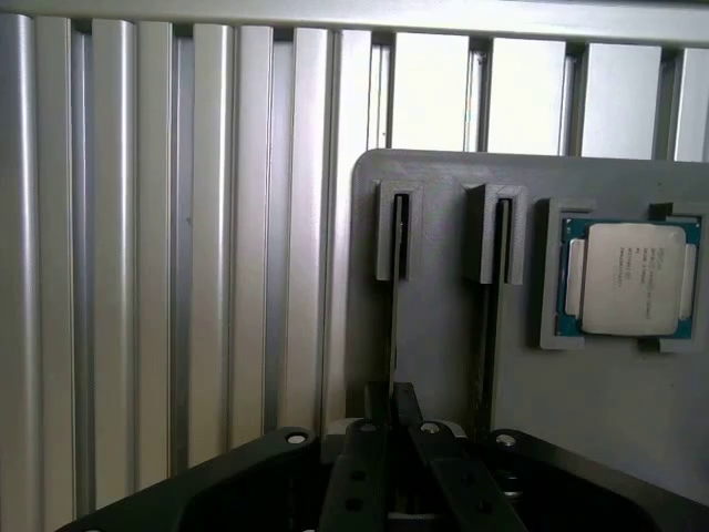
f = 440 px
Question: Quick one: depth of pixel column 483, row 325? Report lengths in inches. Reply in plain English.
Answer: The camera is 6.8 inches from pixel column 483, row 325.

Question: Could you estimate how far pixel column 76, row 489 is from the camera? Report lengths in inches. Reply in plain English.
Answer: Approximately 7.2 inches.

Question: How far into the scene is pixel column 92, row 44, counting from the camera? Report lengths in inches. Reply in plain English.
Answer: About 6.8 inches.

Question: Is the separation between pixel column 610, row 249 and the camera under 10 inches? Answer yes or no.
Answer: Yes

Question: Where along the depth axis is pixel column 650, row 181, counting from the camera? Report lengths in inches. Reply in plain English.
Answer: 6.8 inches, roughly.

